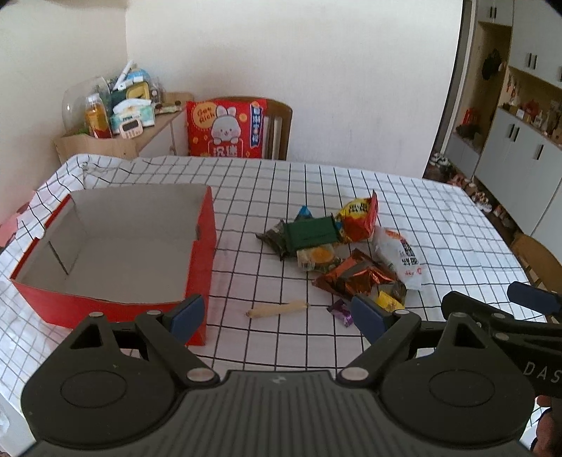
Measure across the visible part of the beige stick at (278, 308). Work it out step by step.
True size ~ 8.6 cm
Edge pixels: (246, 313), (307, 305)
Size in the image = sqrt((307 - 246)**2 + (313 - 305)**2) = 62 px
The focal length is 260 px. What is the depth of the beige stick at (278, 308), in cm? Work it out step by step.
Depth = focal length * true size / size in the image = 260 * 8.6 / 62 = 36.1 cm
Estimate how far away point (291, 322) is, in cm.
34.4
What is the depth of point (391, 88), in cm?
104.0
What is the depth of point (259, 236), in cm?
44.8
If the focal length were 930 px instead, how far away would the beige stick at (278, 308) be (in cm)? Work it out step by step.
Depth = focal length * true size / size in the image = 930 * 8.6 / 62 = 129.0 cm
